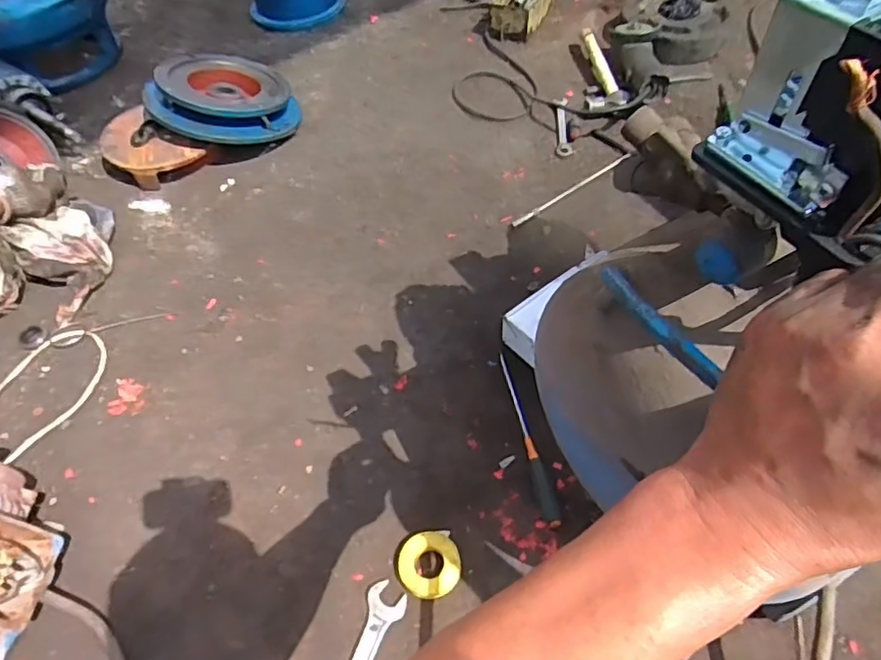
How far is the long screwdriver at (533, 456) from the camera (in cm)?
78.7
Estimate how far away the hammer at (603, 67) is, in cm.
137.8
